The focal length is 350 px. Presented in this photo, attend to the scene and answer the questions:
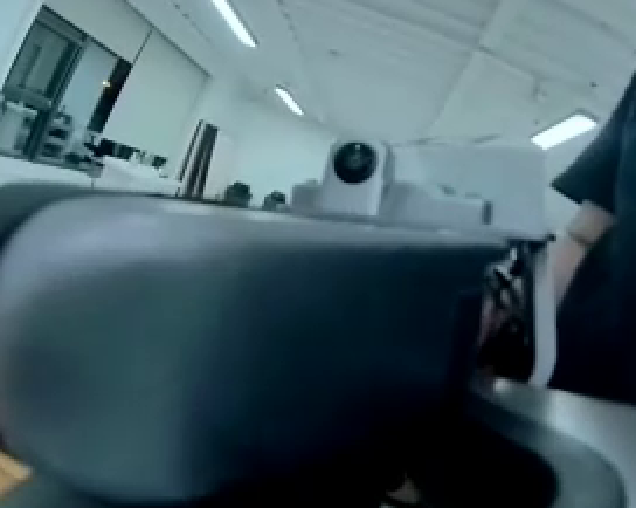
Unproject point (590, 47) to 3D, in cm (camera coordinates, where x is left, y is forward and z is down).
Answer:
(-154.0, 142.3, -115.7)

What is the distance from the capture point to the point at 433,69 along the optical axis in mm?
2585

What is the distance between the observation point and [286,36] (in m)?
2.989

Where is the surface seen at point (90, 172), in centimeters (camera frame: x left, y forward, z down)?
(267.6, 382.1, -85.4)

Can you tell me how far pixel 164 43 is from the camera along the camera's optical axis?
13.012ft

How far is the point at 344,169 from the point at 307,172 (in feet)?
17.058

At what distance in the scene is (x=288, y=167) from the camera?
5231 mm

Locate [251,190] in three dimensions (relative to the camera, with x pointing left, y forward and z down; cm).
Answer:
(103.1, 538.4, -94.4)

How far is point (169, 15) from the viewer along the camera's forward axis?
346.0 cm

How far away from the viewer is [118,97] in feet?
12.608

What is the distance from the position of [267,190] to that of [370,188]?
5.350 meters

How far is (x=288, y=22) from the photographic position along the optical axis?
2.785 m

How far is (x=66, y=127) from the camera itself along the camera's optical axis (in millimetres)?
3463

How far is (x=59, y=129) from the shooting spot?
3.402 meters
